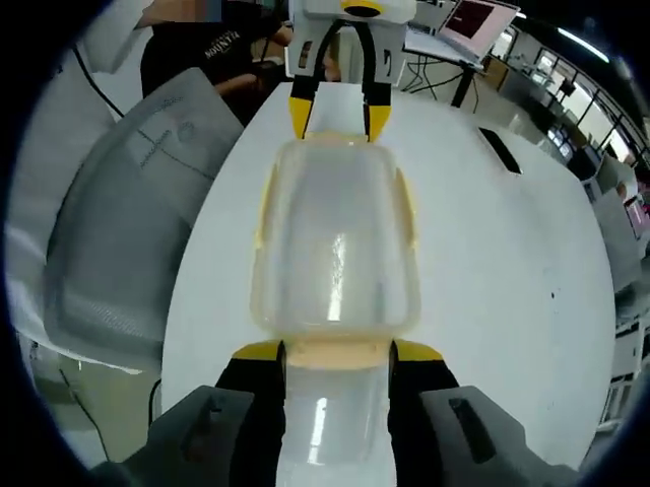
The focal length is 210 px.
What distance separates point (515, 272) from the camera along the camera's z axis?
237 mm

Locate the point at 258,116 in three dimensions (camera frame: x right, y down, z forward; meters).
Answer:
(-0.151, -0.266, 0.359)

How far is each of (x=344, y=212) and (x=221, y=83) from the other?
72.3cm

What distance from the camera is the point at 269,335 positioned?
0.203 metres

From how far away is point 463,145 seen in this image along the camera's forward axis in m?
0.344

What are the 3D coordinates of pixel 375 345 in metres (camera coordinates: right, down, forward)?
(0.025, 0.058, 0.115)

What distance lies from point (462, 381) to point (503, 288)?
139 mm

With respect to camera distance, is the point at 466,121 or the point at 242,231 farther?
the point at 466,121

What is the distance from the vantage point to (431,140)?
0.338m

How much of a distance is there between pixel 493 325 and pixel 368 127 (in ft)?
0.907

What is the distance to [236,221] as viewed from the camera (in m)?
0.257

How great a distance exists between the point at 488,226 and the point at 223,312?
37.6cm

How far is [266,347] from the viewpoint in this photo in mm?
93

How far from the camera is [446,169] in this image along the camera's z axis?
1.008 ft

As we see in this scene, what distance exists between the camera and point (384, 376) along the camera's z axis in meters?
0.189

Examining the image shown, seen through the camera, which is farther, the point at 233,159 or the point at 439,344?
the point at 233,159

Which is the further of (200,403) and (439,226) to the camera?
(439,226)

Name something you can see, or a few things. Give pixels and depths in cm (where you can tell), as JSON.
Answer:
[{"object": "white table", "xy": [498, 264], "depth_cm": 24.2}, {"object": "clear plastic food container", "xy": [335, 244]}]
